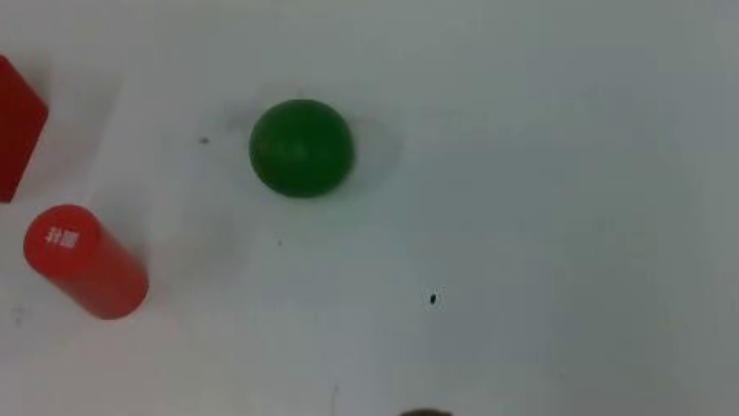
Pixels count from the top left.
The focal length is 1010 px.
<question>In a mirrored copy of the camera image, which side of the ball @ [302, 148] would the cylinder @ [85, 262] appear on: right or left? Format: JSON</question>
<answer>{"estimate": "right"}</answer>
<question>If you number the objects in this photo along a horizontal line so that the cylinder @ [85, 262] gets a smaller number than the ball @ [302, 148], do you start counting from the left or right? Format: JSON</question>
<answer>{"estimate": "left"}</answer>
